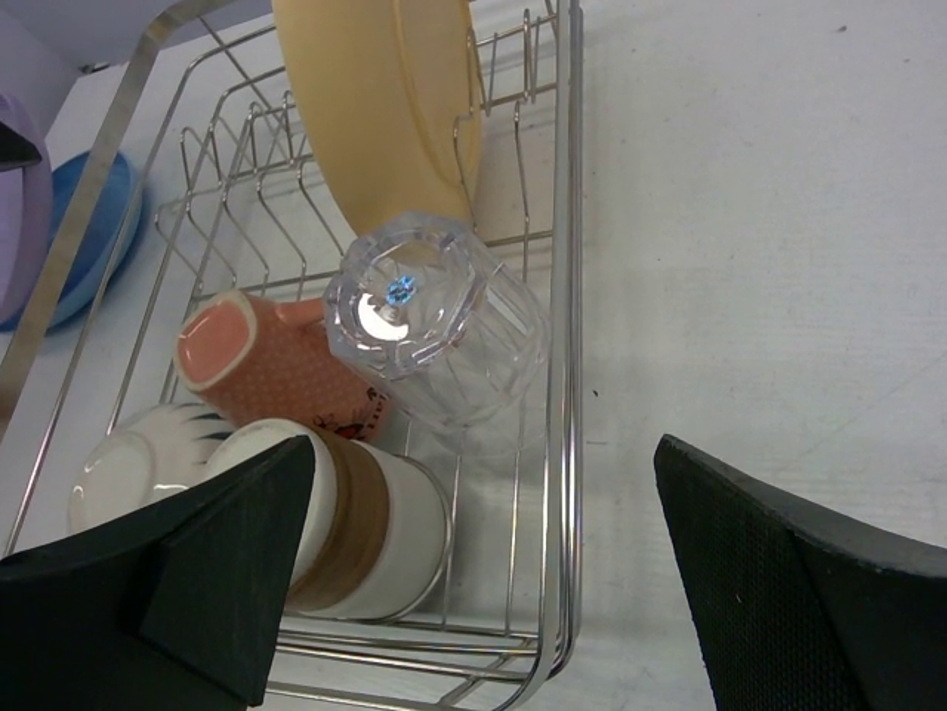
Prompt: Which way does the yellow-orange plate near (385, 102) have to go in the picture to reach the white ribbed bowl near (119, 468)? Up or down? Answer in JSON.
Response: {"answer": "down"}

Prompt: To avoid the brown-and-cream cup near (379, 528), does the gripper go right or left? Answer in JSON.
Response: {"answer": "right"}

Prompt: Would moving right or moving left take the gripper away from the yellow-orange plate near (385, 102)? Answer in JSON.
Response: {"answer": "right"}

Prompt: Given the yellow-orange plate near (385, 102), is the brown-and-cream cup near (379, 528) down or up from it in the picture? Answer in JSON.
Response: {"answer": "down"}

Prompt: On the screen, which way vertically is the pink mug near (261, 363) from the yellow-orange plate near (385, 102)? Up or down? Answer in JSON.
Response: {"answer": "down"}

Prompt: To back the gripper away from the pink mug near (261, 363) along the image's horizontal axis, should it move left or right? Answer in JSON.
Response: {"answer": "right"}

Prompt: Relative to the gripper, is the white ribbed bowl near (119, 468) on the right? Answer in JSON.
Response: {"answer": false}

